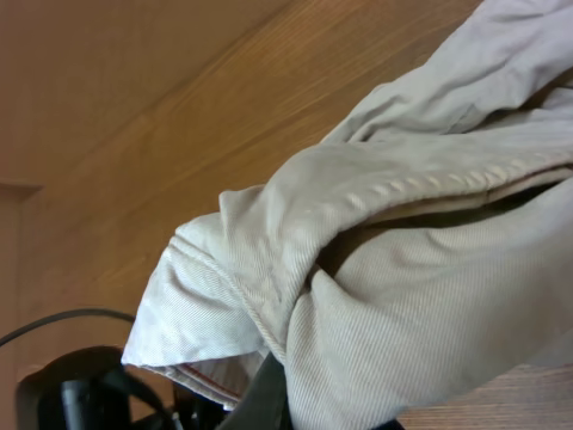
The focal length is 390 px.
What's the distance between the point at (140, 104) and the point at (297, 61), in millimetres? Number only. 326
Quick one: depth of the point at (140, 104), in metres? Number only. 0.683
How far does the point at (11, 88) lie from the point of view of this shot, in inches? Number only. 23.6
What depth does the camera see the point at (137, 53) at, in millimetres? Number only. 570
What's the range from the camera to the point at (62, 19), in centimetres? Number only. 49.9
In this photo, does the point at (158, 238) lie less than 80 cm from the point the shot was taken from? yes
